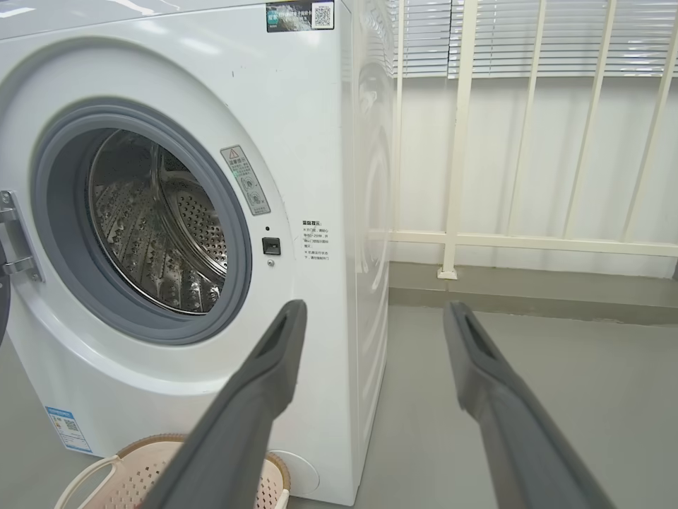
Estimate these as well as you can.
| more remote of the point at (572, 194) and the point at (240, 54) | the point at (572, 194) |
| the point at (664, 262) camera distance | 51.8 inches |
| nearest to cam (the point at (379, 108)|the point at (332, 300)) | the point at (332, 300) |
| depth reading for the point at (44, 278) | 23.0 inches |
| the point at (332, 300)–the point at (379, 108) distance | 13.5 inches |
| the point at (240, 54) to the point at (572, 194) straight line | 49.6 inches |
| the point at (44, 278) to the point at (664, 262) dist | 77.5 inches |
